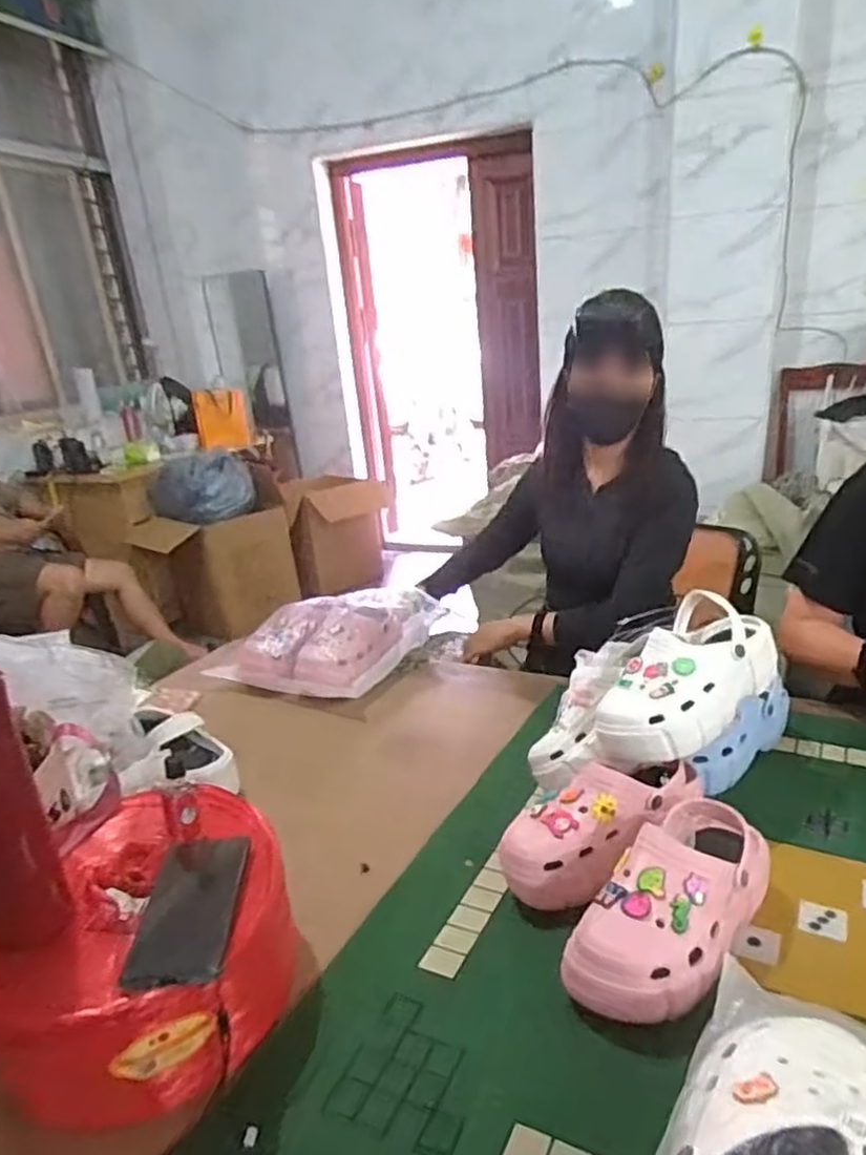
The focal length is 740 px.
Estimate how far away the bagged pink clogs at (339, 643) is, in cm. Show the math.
Edge pixels: (206, 671), (431, 637)
Actual span: about 42.2 cm
Span in the image = sqrt((431 - 206)^2 + (671 - 637)^2) = 228 px
Distance from the camera = focal length * actual span / span in the image = 740 * 42.2 / 228 = 137.0 cm
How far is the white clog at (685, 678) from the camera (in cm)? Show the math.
Edge pixels: (609, 762), (755, 617)
Actual span: about 24.4 cm
Span in the image = sqrt((755 - 609)^2 + (762 - 617)^2) = 206 px
Distance from the camera = focal length * actual span / span in the image = 740 * 24.4 / 206 = 87.7 cm
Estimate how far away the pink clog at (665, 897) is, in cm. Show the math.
Edge pixels: (733, 807), (606, 1019)
Actual span: about 22.9 cm
Span in the image = sqrt((733 - 606)^2 + (1019 - 807)^2) = 247 px
Distance from the camera = focal length * actual span / span in the image = 740 * 22.9 / 247 = 68.6 cm
